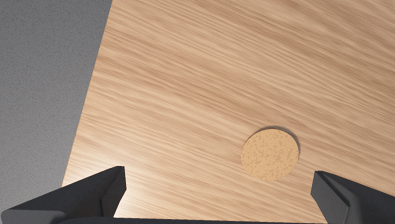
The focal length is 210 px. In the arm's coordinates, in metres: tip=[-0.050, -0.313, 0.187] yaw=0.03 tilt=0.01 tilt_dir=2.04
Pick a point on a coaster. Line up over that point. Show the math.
Coaster: pixel (269, 154)
Spot straight below the gripper: (209, 100)
Error right in the picture ≈ 0.096 m
Error up in the picture ≈ -0.083 m
Picture right, in the arm's axes = (cos(yaw), sin(yaw)) = (cos(0.03), sin(0.03)) = (1.000, 0.030)
Picture up, in the arm's axes = (-sin(yaw), cos(yaw)) = (-0.030, 1.000)
Move = error right × picture right + error up × picture up = 0.096 × (1.000, 0.030) + (-0.083) × (-0.030, 1.000) = (0.098, -0.080) m
Target = tip + move = (-0.050, -0.313) + (0.098, -0.080) = (0.048, -0.393) m
Length of the move = √(0.098² + (-0.080)²) = 0.127 m
Lined up already (within 0.02 m)? 0.127 ≥ 0.02, so no
